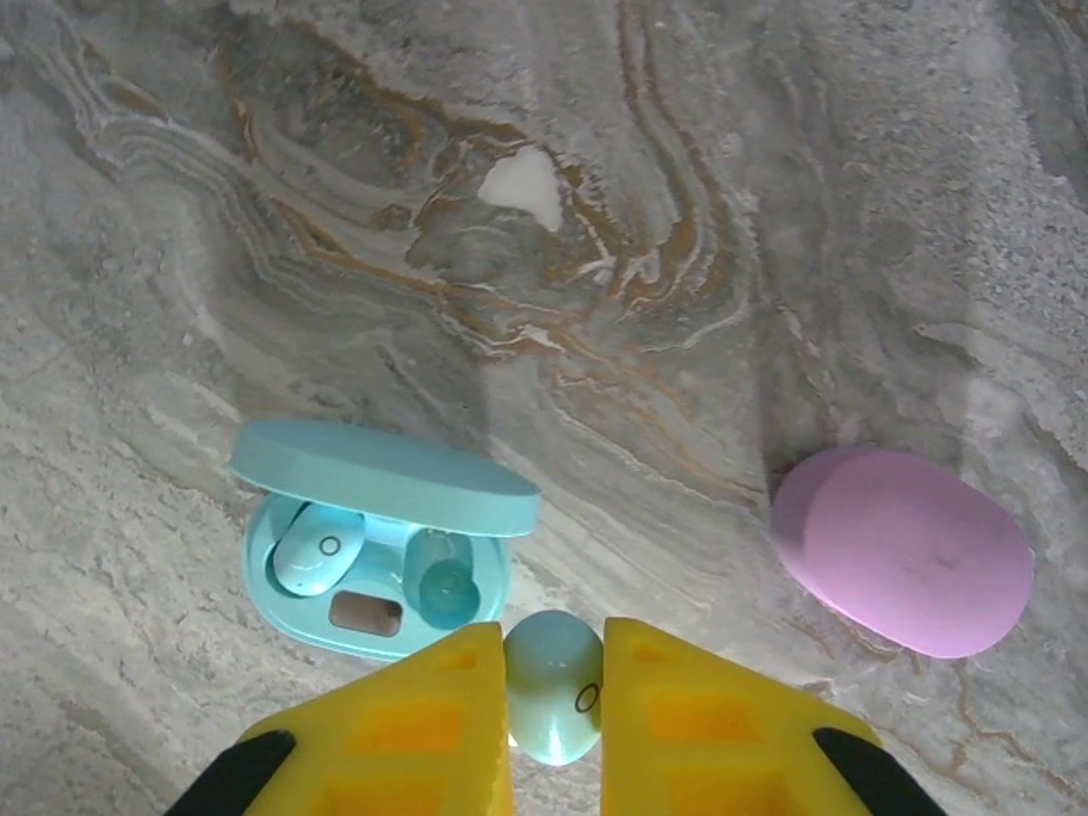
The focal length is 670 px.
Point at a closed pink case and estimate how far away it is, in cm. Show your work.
Location: (900, 551)
Edge pixels: (863, 624), (942, 466)
Size in the image = sqrt((942 - 863)^2 + (624 - 466)^2) = 177 px
Real size: about 4.1 cm
Depth = focal length * real size / size in the image = 670 * 4.1 / 177 = 15.5 cm
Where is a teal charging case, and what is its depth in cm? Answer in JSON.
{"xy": [366, 626], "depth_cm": 14.7}
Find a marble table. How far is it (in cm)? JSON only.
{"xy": [206, 203], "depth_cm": 15.7}
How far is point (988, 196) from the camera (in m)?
0.176
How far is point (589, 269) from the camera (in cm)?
16.7
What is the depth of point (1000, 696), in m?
0.182
